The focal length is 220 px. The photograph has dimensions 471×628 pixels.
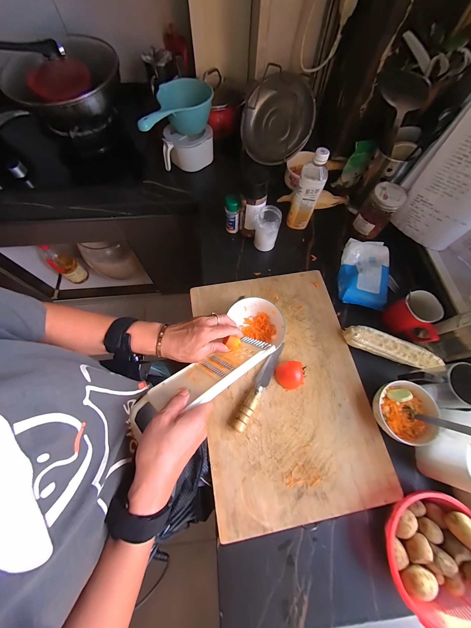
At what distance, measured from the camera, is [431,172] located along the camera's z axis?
0.502 meters

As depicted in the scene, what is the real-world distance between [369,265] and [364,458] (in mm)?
432

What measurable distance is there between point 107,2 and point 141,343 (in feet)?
3.853

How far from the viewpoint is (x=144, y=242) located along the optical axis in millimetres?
1076

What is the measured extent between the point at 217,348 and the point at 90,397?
0.620 feet

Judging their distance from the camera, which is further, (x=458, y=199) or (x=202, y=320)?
(x=458, y=199)

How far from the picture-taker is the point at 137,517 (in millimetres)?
222

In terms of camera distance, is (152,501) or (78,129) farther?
(78,129)

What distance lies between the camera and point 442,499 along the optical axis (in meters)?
0.377

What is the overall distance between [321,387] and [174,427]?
0.341m

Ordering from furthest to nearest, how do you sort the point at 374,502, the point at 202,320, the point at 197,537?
the point at 197,537
the point at 374,502
the point at 202,320

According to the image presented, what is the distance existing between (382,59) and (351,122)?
12.5 cm

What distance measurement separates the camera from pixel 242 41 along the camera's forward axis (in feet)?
2.939

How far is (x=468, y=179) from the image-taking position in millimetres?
470

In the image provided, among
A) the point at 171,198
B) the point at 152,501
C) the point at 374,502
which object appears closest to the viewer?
the point at 152,501

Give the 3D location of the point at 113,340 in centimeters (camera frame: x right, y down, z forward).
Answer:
(-17.5, 3.8, 32.1)

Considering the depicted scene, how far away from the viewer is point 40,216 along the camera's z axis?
2.330 feet

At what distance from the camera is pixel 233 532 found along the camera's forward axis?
38.4 centimetres

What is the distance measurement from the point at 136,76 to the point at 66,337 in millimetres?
1086

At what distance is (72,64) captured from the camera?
2.120ft

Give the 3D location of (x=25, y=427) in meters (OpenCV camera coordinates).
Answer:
(-0.168, 0.091, 0.179)

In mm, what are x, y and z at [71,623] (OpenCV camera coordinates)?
(-141, 265, 192)

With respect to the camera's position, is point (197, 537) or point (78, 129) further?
point (197, 537)
